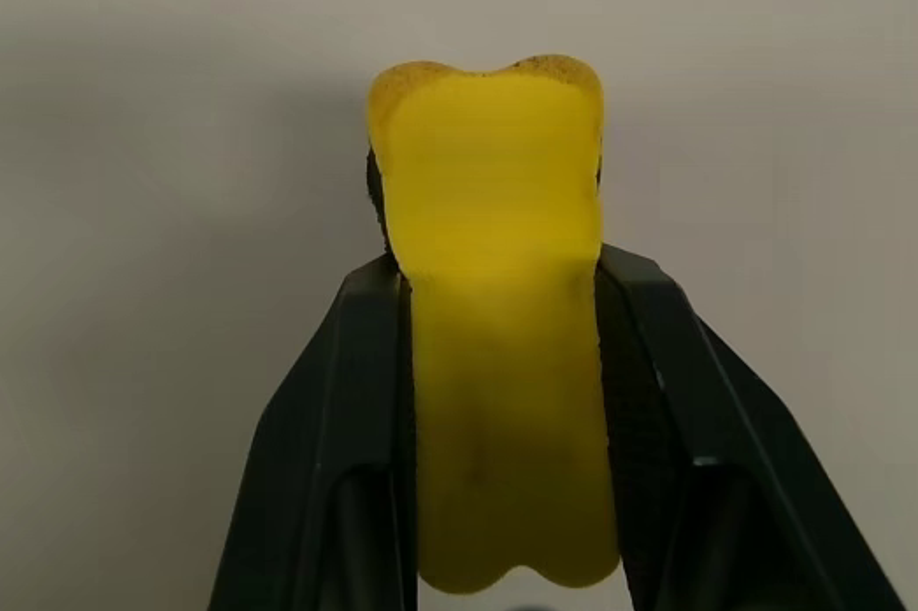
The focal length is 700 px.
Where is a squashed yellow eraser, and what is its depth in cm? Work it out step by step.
Pixel: (497, 336)
Opposite edges: (483, 72), (508, 568)
Size in pixels = √((508 − 483)² + (568 − 72)²) = 497 px
Actual size ≈ 6.0 cm
Distance = focal length × actual size ÷ size in pixels = 700 × 6.0 ÷ 497 = 8.5 cm
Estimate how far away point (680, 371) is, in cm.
6.8
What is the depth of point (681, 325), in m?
0.073
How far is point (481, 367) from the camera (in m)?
0.081
